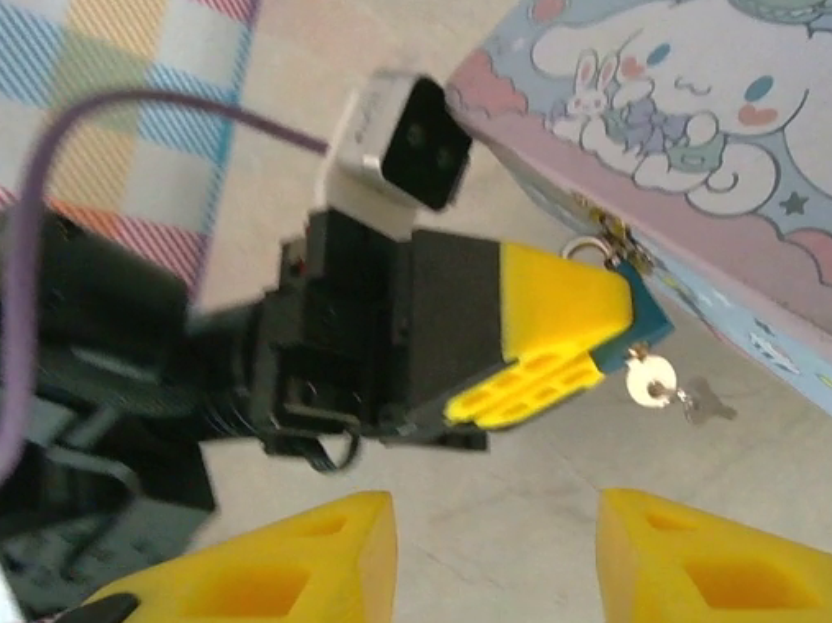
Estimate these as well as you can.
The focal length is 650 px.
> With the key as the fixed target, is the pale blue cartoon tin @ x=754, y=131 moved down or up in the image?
down
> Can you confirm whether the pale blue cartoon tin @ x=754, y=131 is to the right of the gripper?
Yes
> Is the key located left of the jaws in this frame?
No
